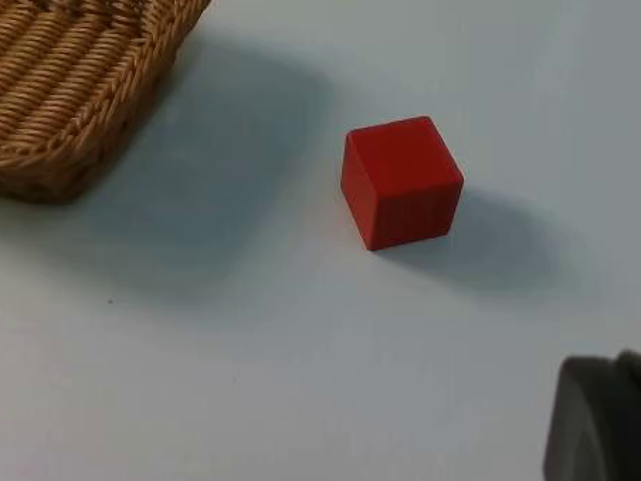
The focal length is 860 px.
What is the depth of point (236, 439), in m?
0.410
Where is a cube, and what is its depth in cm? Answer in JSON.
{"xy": [402, 182], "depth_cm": 45.0}
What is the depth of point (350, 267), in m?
0.476
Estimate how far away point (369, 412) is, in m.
0.421
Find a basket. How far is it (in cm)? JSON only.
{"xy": [6, 31], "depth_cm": 57.9}
